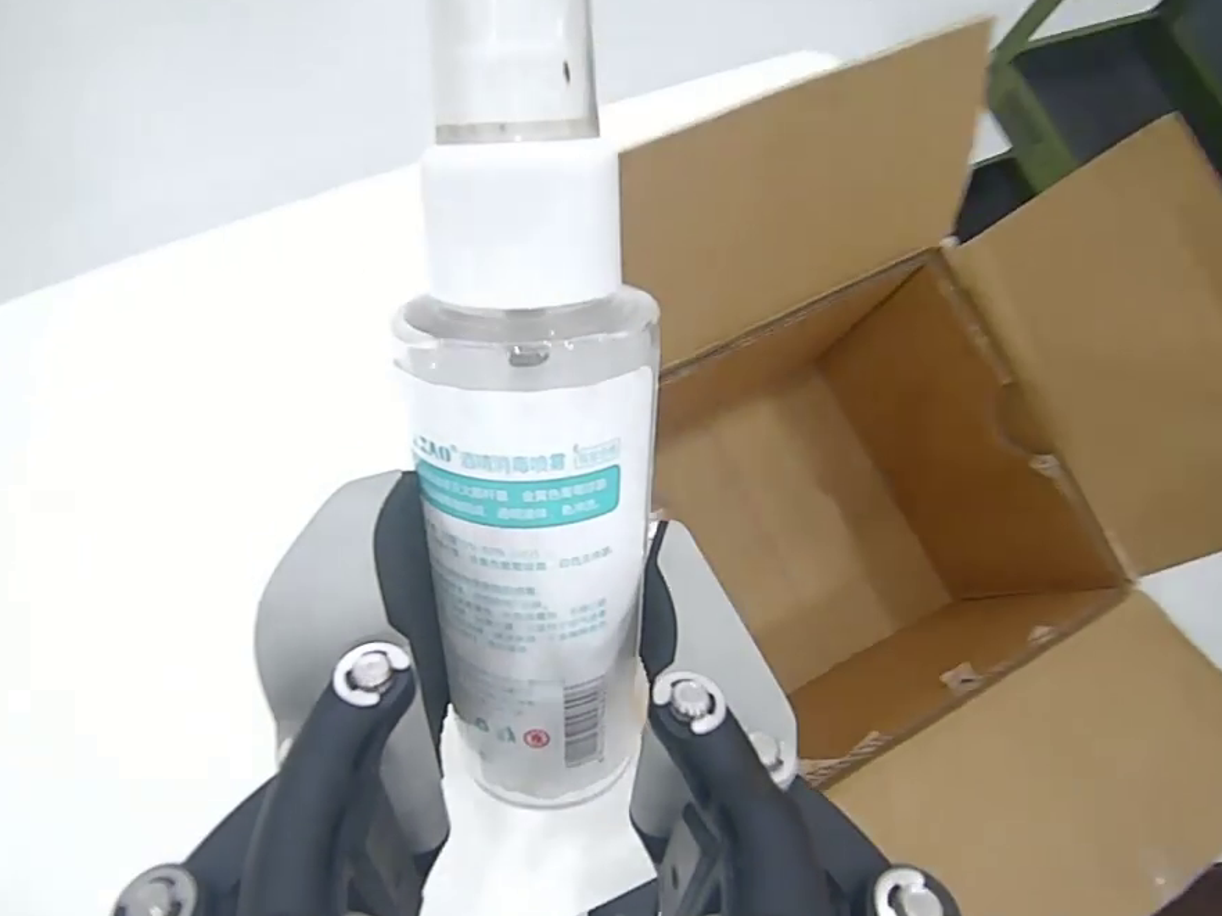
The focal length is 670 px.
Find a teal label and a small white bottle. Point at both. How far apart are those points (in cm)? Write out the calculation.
Teal label: at (485, 502), depth ≈ 10.0 cm
Small white bottle: at (528, 359), depth ≈ 8.9 cm
Difference in the image plane ≈ 2.0 cm
Depth difference = 10.0 - 8.9 = 1.1 cm
Total distance = √(difference in the image plane² + depth difference²) = √(2.0² + 1.1²) = 2.3 cm
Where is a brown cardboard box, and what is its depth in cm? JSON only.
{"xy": [928, 466], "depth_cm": 48.3}
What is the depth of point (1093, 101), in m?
0.863
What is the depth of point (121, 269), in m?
0.506
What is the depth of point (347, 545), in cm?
10.4
